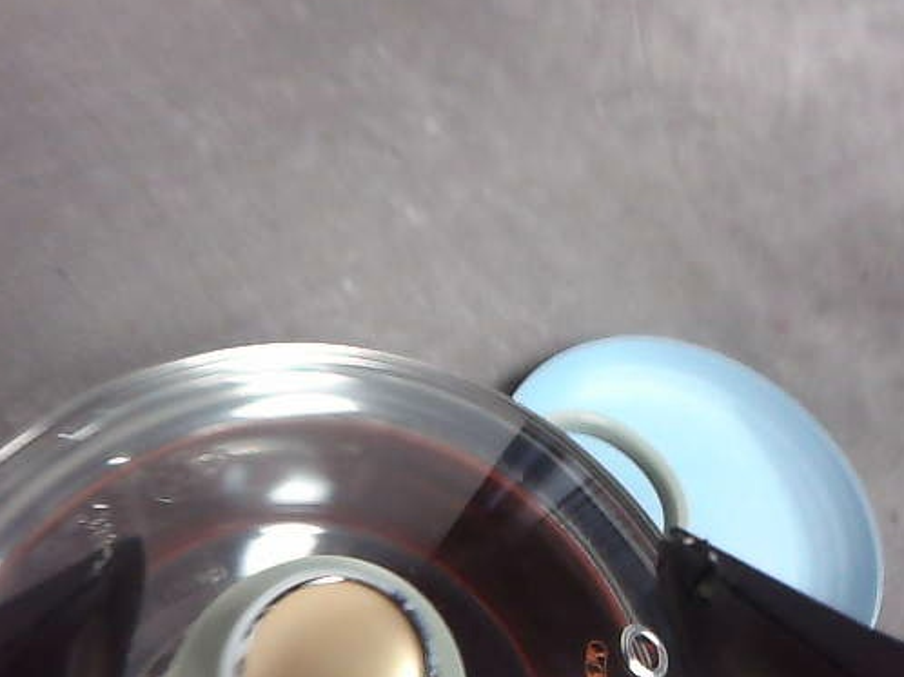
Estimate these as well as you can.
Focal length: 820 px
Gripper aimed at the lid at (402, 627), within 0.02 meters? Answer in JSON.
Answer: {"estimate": false}
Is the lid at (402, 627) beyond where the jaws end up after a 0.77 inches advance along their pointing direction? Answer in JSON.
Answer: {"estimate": true}
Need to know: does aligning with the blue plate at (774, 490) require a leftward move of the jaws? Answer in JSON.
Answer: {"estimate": false}
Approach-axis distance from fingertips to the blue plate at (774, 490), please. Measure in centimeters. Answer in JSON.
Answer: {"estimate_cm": 29.0}
